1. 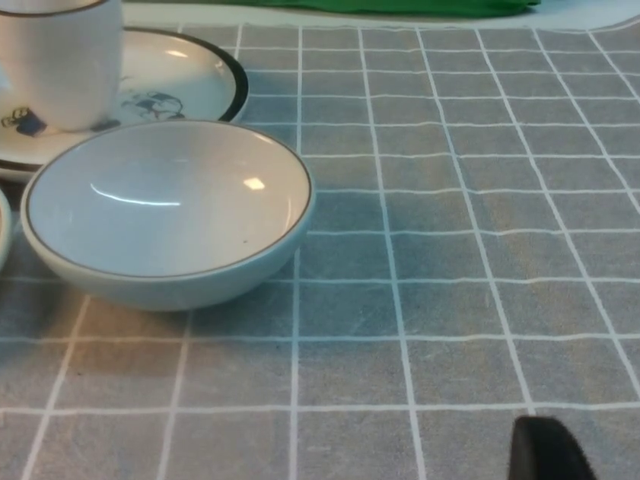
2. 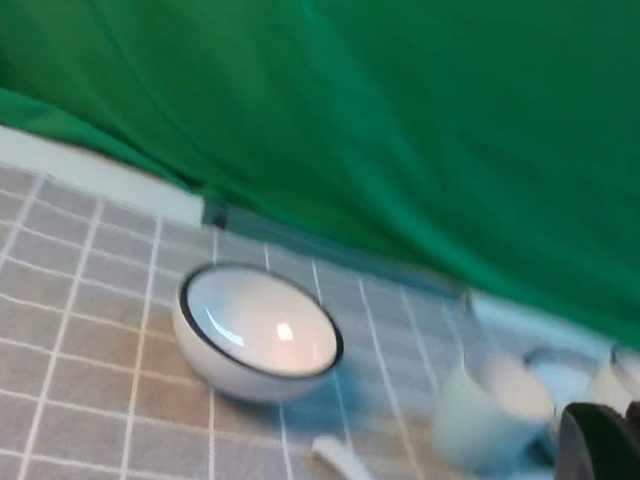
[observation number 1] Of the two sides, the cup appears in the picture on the left.
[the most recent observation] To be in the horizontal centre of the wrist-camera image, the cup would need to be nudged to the left.
